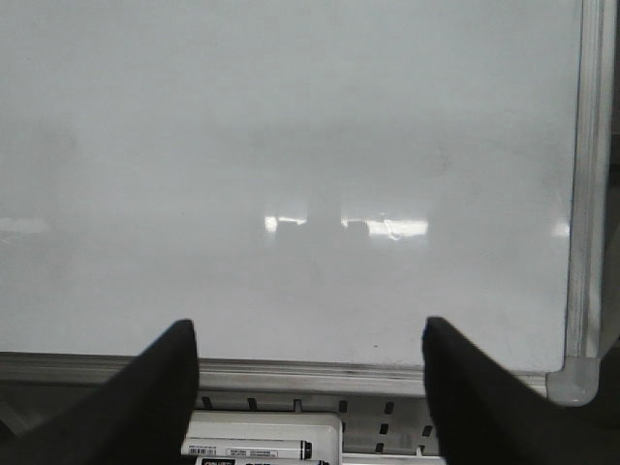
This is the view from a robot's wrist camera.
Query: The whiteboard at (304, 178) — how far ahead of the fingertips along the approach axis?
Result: approx. 18.5 cm
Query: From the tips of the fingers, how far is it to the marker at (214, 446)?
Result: approx. 34.7 cm
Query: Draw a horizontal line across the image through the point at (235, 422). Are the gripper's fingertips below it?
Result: no
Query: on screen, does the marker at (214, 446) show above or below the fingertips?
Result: below
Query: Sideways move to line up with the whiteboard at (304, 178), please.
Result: left by 0.4 cm
